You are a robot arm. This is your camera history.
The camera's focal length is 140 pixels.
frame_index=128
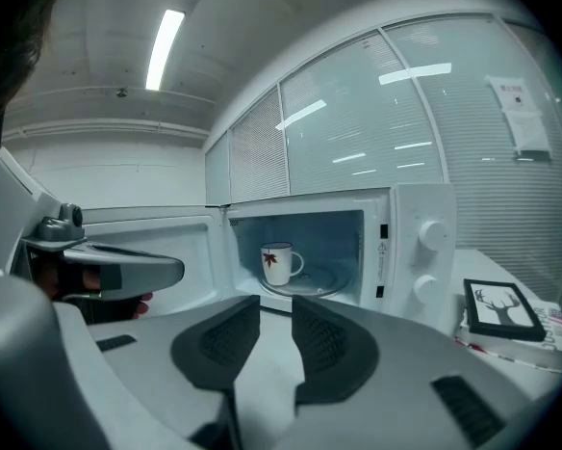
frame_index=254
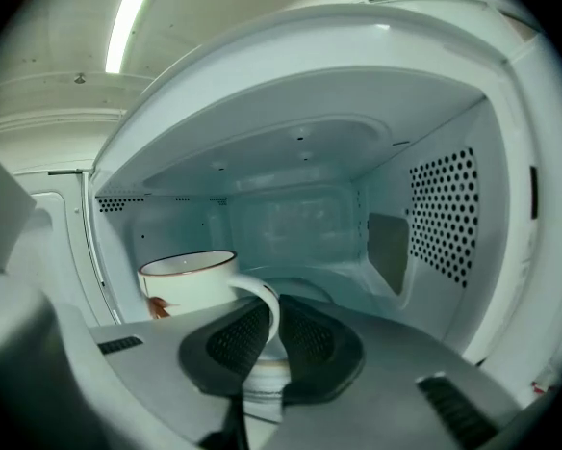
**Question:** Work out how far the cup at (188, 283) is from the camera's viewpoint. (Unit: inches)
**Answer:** 3.2

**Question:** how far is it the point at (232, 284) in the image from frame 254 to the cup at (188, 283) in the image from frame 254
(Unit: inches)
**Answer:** 1.2

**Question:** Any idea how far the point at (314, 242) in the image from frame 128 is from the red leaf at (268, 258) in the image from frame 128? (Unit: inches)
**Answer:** 9.3

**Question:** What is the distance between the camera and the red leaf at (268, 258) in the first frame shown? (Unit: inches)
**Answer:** 12.8

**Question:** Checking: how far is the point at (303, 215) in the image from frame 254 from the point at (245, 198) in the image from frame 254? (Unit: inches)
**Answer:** 5.2

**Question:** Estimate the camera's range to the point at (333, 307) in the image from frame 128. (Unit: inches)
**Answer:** 3.3

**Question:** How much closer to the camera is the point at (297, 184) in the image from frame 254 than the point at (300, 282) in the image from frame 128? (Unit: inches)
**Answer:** 3.4

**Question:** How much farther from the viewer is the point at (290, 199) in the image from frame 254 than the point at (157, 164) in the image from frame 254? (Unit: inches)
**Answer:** 8.7

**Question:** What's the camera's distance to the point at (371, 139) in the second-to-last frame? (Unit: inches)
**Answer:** 29.1

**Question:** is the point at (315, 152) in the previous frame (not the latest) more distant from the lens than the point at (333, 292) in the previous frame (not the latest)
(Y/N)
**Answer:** Y

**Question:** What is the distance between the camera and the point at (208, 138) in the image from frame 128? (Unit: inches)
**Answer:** 99.7

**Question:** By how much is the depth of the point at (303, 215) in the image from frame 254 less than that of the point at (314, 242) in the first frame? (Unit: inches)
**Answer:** 8.6

